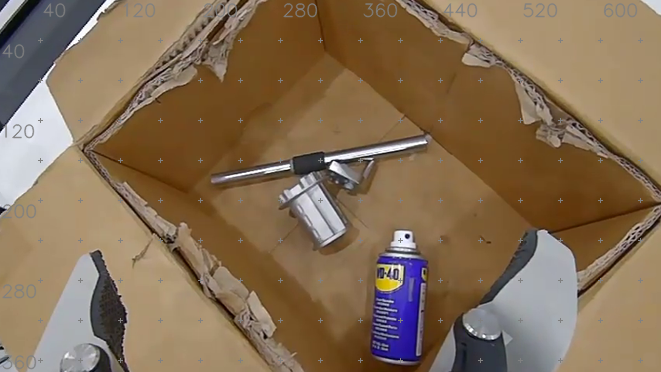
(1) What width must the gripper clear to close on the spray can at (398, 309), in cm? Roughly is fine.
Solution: roughly 4 cm
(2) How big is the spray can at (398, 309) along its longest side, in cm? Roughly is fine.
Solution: It's about 12 cm long.
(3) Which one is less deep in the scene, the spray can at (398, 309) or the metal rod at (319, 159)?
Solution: The spray can.
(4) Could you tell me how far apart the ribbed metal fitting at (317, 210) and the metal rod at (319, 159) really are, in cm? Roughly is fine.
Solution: Around 6 cm.
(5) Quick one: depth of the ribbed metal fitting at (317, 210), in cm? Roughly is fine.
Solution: Looks like 34 cm.
